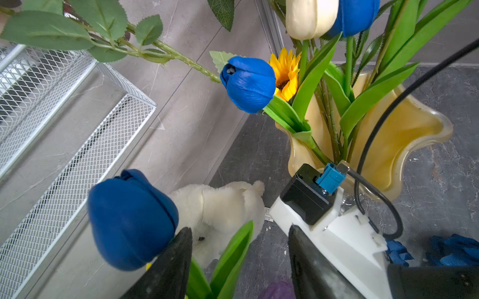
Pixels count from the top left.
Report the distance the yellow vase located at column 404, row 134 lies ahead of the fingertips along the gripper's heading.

Roughly 8.0 centimetres.

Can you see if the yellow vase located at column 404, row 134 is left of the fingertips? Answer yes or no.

No.

